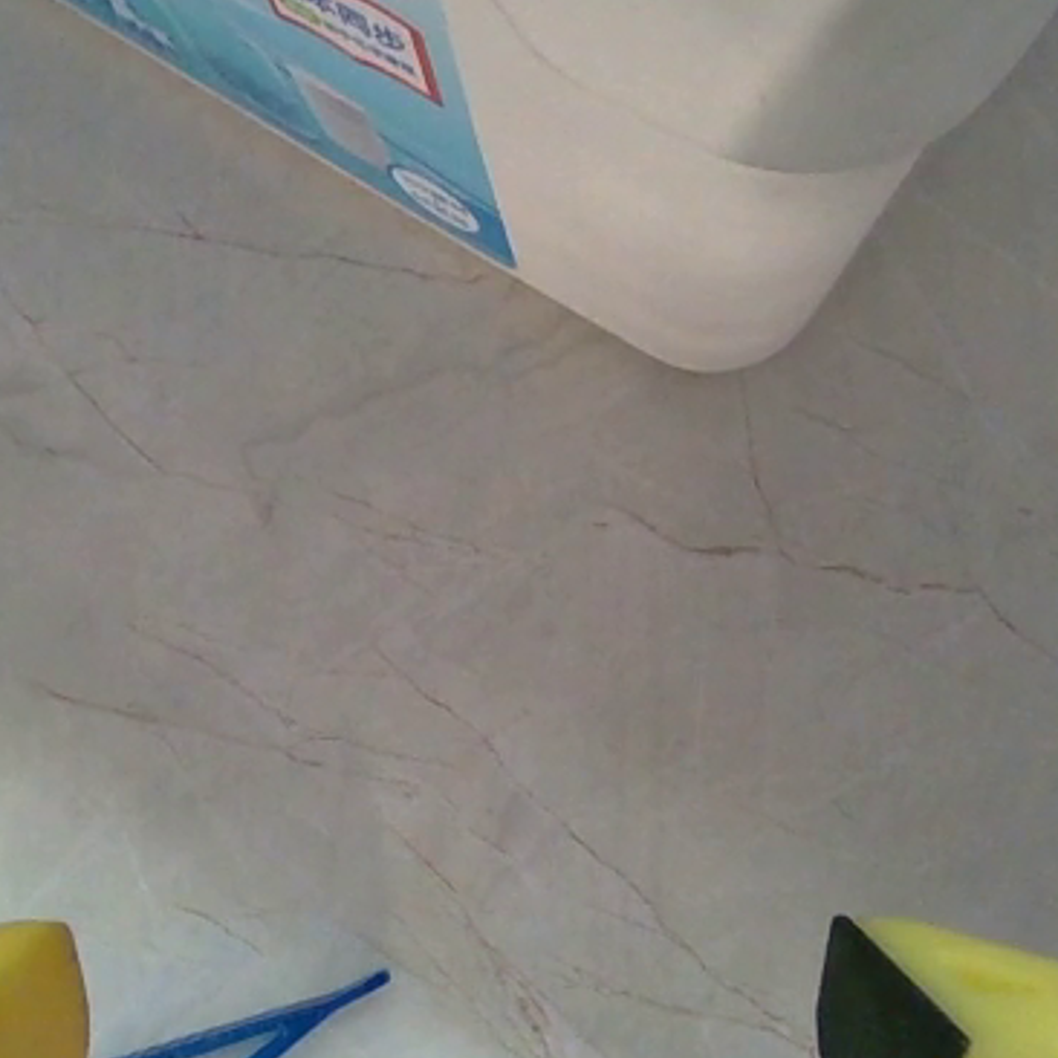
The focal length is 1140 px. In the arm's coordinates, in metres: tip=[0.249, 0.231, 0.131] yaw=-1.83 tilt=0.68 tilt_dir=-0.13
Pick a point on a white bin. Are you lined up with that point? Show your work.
White bin: pixel (657, 76)
Where the gripper would land if lowered straight down: (522, 881)
Gap right in the picture ≈ 0.021 m
Gap up in the picture ≈ 0.084 m
Picture right, in the arm's axes = (cos(yaw), sin(yaw)) = (cos(-1.83), sin(-1.83)) = (-0.256, -0.967)
Picture up, in the arm's axes = (-sin(yaw), cos(yaw)) = (0.967, -0.256)
Move = gap right × picture right + gap up × picture up = 0.021 × (-0.256, -0.967) + 0.084 × (0.967, -0.256) = (0.076, -0.042) m
New position = tip + move = (0.249, 0.231) + (0.076, -0.042) = (0.325, 0.189) m
Length of the move = √(0.076² + (-0.042)²) = 0.087 m
Lined up (within 0.02 m)? 0.087 ≥ 0.02, so no
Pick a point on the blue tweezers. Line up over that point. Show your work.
Blue tweezers: pixel (284, 1024)
Where the gripper would land if lowered straight down: (522, 881)
Gap right in the picture ≈ -0.044 m
Gap up in the picture ≈ -0.025 m
Picture right, in the arm's axes = (cos(yaw), sin(yaw)) = (cos(-1.83), sin(-1.83)) = (-0.256, -0.967)
Picture up, in the arm's axes = (-sin(yaw), cos(yaw)) = (0.967, -0.256)
Move = gap right × picture right + gap up × picture up = -0.044 × (-0.256, -0.967) + (-0.025) × (0.967, -0.256) = (-0.013, 0.049) m
New position = tip + move = (0.249, 0.231) + (-0.013, 0.049) = (0.236, 0.280) m
Length of the move = √((-0.013)² + 0.049²) = 0.051 m
Already lined up (within 0.02 m)? 0.051 ≥ 0.02, so no
